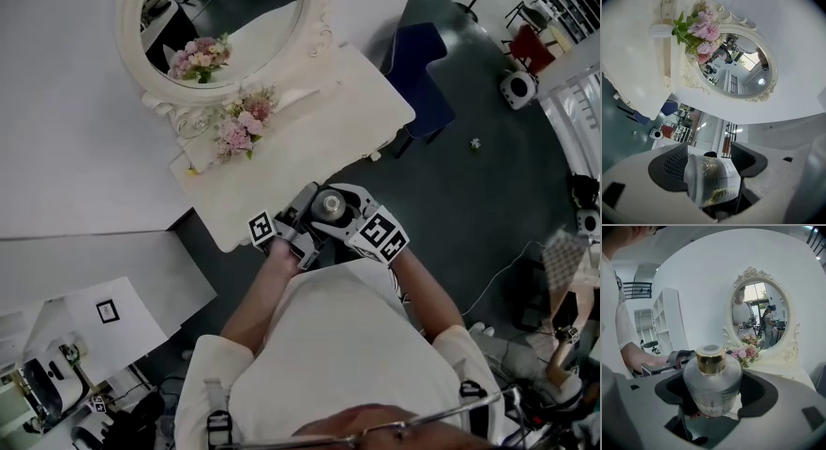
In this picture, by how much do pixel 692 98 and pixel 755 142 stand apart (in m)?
4.525

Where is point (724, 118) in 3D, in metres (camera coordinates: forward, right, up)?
(1.210, 0.198, -0.117)

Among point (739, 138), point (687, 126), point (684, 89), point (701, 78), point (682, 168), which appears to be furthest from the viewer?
point (687, 126)

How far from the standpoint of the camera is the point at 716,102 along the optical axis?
74.7 centimetres

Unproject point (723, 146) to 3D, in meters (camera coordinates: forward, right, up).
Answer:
(2.761, 0.415, -1.530)

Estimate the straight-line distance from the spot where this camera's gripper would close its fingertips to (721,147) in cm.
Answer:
302.0

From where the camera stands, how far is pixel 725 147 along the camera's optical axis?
3.149 metres

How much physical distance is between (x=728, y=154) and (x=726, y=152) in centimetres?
18.9

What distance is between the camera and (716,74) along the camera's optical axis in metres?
5.542

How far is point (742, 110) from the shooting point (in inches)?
31.09

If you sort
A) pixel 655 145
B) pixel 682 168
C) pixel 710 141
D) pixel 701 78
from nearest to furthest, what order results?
pixel 682 168
pixel 701 78
pixel 655 145
pixel 710 141

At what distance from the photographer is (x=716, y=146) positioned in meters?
2.727

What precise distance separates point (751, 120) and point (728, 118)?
39.6 cm

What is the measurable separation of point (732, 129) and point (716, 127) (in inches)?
43.08

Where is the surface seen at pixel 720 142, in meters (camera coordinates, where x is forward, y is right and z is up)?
(2.779, 0.312, -1.344)

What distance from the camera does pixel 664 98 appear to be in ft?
1.799

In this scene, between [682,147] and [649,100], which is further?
[649,100]

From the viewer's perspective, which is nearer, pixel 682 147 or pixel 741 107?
pixel 682 147

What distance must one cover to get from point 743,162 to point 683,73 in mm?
621

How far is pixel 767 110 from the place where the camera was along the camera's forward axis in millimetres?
658

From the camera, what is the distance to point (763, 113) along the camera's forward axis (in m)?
0.746

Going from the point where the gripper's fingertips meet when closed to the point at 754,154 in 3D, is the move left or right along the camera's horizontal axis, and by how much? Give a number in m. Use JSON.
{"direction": "right", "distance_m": 0.040}

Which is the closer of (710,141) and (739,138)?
(710,141)

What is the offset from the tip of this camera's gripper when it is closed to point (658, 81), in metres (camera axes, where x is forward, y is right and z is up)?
(0.246, -0.393, 0.273)

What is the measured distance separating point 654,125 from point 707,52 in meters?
2.514

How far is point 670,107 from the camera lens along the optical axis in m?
0.875

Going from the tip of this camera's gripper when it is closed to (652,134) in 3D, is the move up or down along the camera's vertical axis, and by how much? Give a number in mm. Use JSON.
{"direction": "down", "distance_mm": 621}
